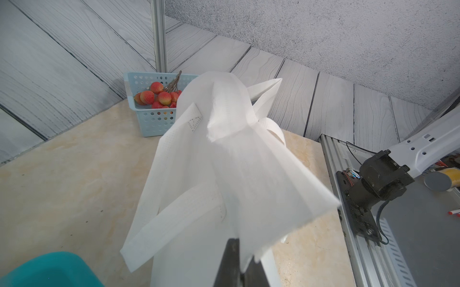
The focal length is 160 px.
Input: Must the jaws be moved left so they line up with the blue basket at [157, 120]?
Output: yes
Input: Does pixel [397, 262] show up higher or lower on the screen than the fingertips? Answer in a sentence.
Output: In the shot, pixel [397, 262] appears lower than the fingertips.
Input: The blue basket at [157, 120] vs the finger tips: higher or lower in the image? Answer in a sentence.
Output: The blue basket at [157, 120] is higher in the image.
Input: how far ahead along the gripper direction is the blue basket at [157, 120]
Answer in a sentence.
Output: For the fingertips to be even with the blue basket at [157, 120], the arm must advance 13 inches.
